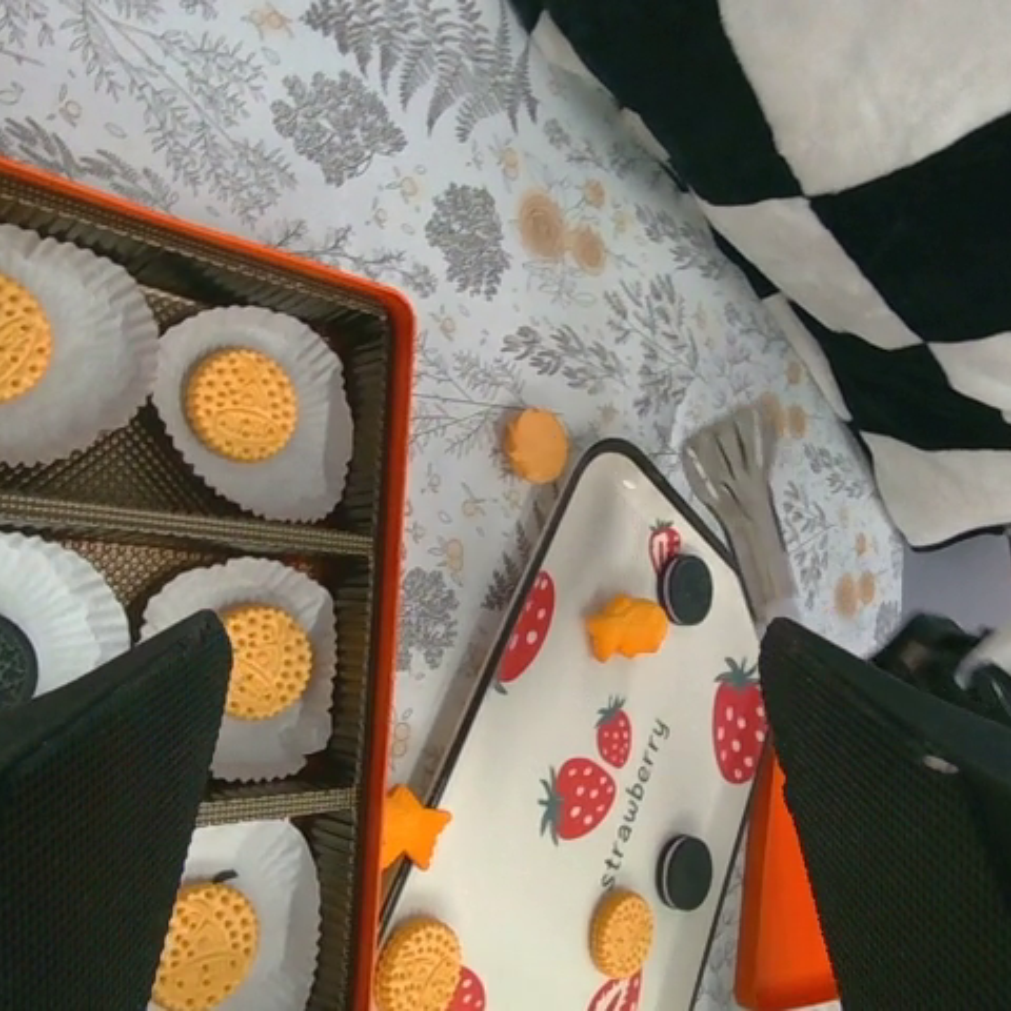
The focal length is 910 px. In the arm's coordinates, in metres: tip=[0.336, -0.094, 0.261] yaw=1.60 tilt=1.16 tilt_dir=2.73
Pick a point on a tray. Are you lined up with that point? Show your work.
Tray: at (112, 517)
Where the gripper would land, going straight down: (36, 620)
Offset right in the image ≈ 0.013 m
Offset up in the image ≈ 0.036 m
Image right, in the arm's axes = (cos(yaw), sin(yaw)) = (cos(1.60), sin(1.60)) = (-0.029, 1.000)
Image up, in the arm's axes = (-sin(yaw), cos(yaw)) = (-1.000, -0.029)
Move = offset right × image right + offset up × image up = 0.013 × (-0.029, 1.000) + 0.036 × (-1.000, -0.029) = (-0.036, 0.012) m
Target = tip + move = (0.336, -0.094) + (-0.036, 0.012) = (0.300, -0.082) m
Length of the move = √((-0.036)² + 0.012²) = 0.038 m
Lined up (within 0.02 m)? 0.038 ≥ 0.02, so no
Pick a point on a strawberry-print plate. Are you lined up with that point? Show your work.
Strawberry-print plate: at (601, 763)
Where the gripper would land, going straight down: (36, 620)
Offset right in the image ≈ 0.321 m
Offset up in the image ≈ -0.086 m
Image right, in the arm's axes = (cos(yaw), sin(yaw)) = (cos(1.60), sin(1.60)) = (-0.029, 1.000)
Image up, in the arm's axes = (-sin(yaw), cos(yaw)) = (-1.000, -0.029)
Move = offset right × image right + offset up × image up = 0.321 × (-0.029, 1.000) + (-0.086) × (-1.000, -0.029) = (0.077, 0.323) m
Target = tip + move = (0.336, -0.094) + (0.077, 0.323) = (0.413, 0.229) m
Length of the move = √(0.077² + 0.323²) = 0.332 m
Lined up (within 0.02 m)? 0.332 ≥ 0.02, so no
